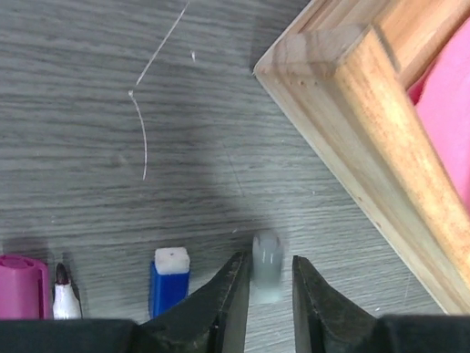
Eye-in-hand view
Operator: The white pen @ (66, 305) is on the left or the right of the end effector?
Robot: left
